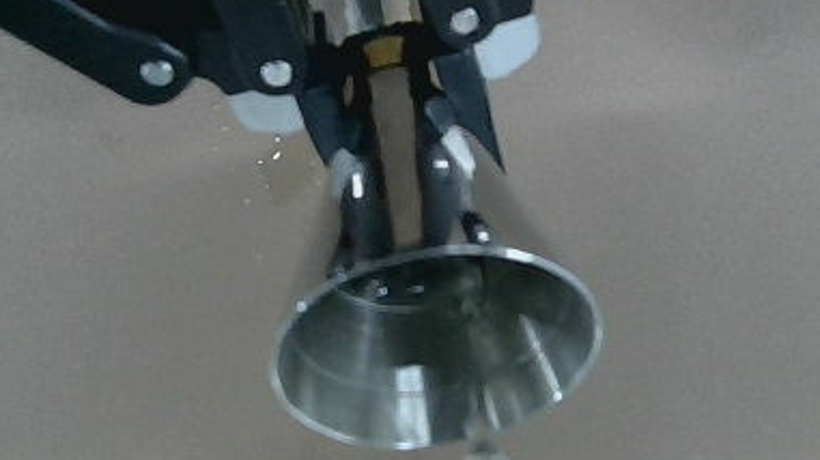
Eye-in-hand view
the jigger span across (inches): 1.8
